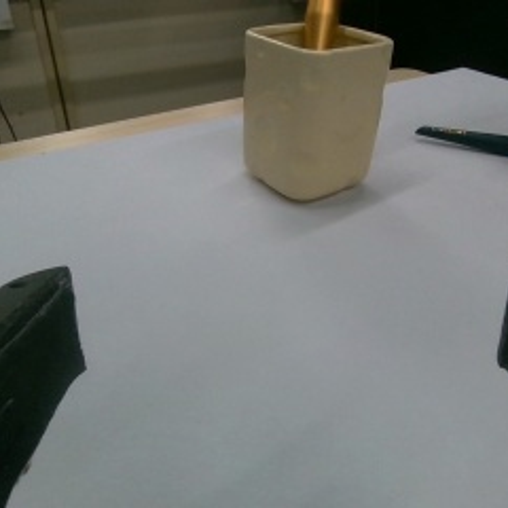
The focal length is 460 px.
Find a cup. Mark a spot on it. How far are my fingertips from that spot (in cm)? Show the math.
Where the fingertips would meet: pixel (283, 284), depth ≈ 11.4 cm
Cup: pixel (314, 89), depth ≈ 28.6 cm
Forward = object depth − fingertip depth = 28.6 − 11.4 = 17.2 cm
Right of the fingertips ≈ 3.4 cm
Down from the fingertips ≈ -11.0 cm
Straight-line distance = √(forward² + right² + down²) = √(17.2² + 3.4² + (-11.0)²) = 20.7 cm
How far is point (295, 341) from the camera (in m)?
0.231
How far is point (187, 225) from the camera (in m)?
0.317
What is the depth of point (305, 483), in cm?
17.3
